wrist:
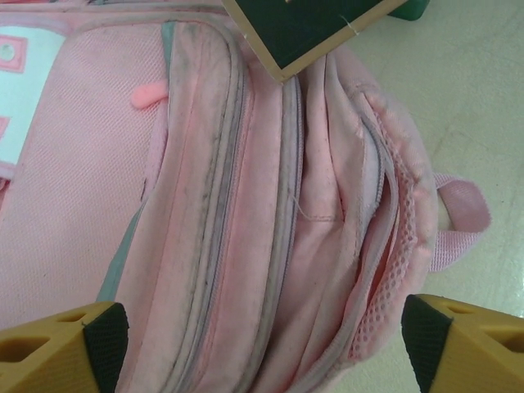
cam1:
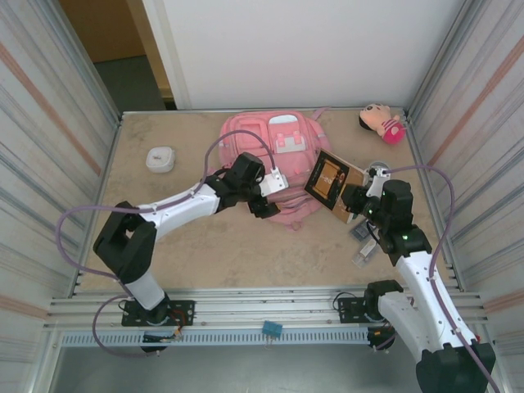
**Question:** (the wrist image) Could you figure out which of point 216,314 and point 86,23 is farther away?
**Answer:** Looks like point 86,23.

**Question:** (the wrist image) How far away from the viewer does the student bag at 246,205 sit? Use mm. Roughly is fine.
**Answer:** It's roughly 156 millimeters from the lens.

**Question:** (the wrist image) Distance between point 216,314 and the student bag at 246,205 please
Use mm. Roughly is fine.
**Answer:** My estimate is 54 millimeters.

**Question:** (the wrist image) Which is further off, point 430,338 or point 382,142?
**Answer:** That would be point 382,142.

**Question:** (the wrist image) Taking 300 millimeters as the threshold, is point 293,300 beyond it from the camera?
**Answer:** no

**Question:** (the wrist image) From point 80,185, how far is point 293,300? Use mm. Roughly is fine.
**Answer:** roughly 136 millimeters

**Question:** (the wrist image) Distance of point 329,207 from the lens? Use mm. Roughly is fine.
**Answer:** Roughly 150 millimeters from the viewpoint.

